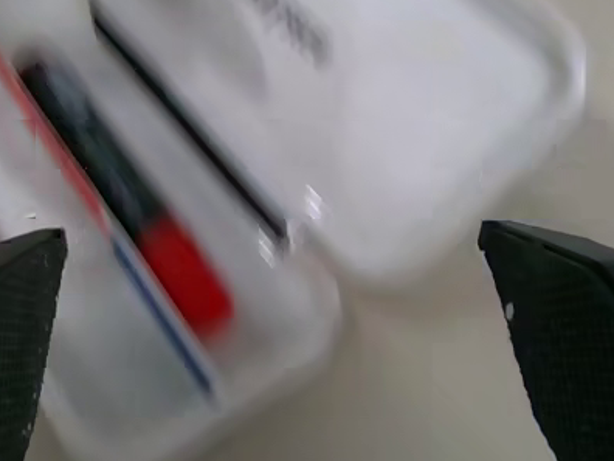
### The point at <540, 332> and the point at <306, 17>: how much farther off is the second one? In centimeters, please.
12.5 centimetres

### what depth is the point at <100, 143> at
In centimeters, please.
22.0 centimetres

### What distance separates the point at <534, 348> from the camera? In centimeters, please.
9.2 centimetres

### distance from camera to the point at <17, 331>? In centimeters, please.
7.7 centimetres

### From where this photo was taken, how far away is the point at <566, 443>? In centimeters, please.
8.4 centimetres

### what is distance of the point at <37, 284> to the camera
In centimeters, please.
8.6 centimetres

